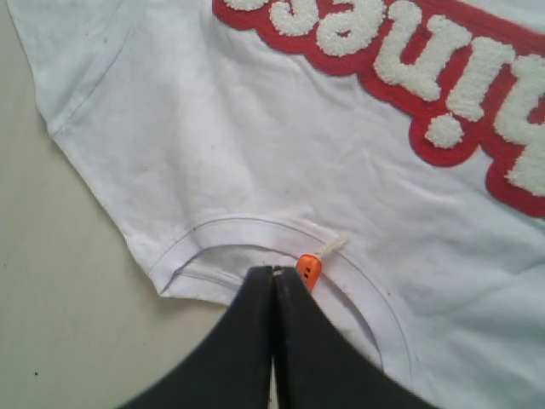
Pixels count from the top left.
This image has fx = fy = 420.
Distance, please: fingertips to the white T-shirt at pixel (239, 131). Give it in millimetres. ~190 millimetres
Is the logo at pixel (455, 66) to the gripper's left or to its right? right
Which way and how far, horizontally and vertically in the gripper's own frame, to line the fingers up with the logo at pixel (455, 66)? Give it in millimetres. right: 104 millimetres; up: 51 millimetres
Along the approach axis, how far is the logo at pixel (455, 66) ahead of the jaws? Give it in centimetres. ~15.1 centimetres
